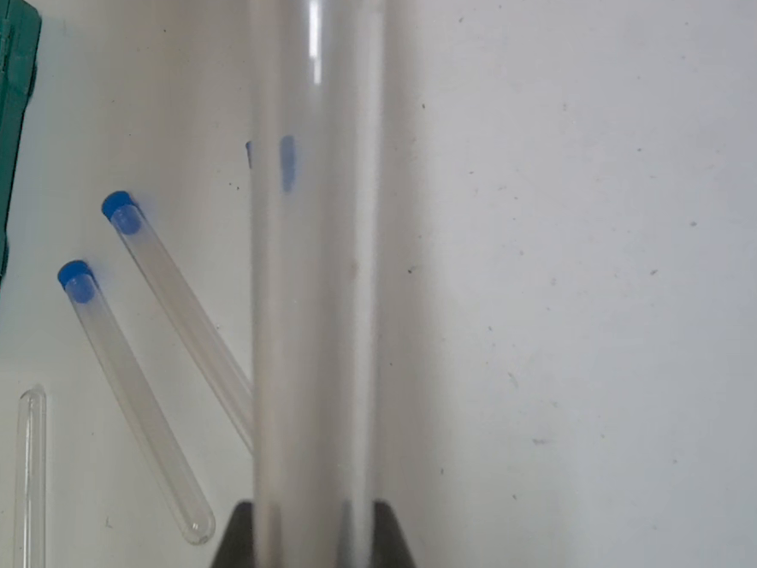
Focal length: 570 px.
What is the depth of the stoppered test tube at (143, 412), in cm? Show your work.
Actual span ≈ 15.6 cm
Edges: (70, 263), (206, 541)
Span in the image = √((206 - 70)² + (541 - 263)²) = 309 px
Depth = focal length · actual span / span in the image = 570 · 15.6 / 309 = 28.8 cm
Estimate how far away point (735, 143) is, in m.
0.16
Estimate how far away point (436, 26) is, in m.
0.22
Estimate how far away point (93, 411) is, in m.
0.30
